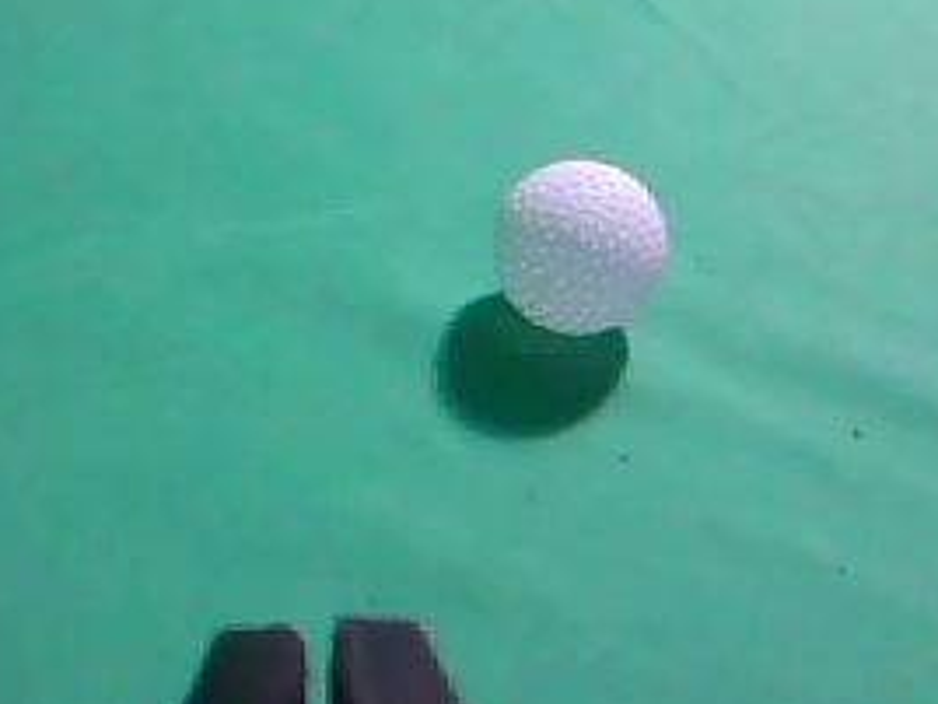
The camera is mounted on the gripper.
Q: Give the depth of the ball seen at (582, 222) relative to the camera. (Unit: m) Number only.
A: 0.376
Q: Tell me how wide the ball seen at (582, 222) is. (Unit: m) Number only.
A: 0.037
